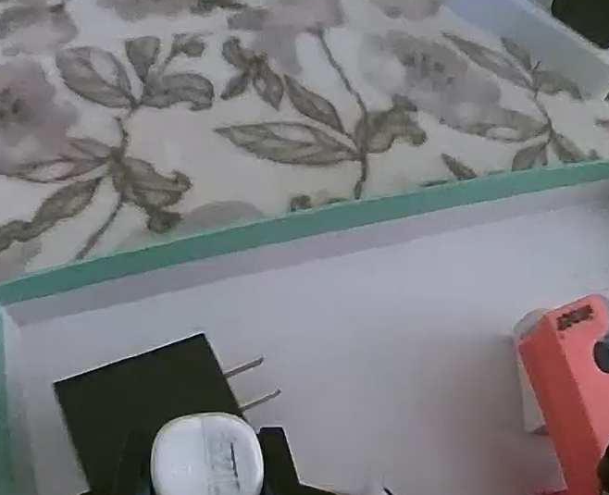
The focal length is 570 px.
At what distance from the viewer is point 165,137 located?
0.814ft

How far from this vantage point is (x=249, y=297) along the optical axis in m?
0.21

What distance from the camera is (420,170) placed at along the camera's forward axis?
255 millimetres

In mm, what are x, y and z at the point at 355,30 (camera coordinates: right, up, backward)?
(31, 118, -297)

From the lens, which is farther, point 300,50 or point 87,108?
point 300,50

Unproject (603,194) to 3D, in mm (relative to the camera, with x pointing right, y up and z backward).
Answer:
(149, 28, -253)

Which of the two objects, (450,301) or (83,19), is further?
(83,19)

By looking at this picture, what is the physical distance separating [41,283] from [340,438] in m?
0.12

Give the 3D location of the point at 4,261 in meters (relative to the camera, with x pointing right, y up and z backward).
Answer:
(-0.121, -0.004, -0.208)

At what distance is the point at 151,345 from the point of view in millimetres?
196

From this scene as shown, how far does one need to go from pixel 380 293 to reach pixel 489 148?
0.341 ft

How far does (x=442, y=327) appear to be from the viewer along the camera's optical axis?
0.21 metres

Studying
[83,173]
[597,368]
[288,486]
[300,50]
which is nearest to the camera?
[288,486]

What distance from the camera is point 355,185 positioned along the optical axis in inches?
9.69

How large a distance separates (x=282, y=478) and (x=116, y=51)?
22.9 centimetres

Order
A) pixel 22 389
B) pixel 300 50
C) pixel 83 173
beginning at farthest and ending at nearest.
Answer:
pixel 300 50 → pixel 83 173 → pixel 22 389

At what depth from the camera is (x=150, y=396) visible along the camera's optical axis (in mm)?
159

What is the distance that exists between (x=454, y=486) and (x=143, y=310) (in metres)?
0.13

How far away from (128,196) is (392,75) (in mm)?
148

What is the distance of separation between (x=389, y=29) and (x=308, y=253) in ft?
0.52

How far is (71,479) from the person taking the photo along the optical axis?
168mm

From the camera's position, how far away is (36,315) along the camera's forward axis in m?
0.19

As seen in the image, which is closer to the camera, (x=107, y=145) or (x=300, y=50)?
(x=107, y=145)
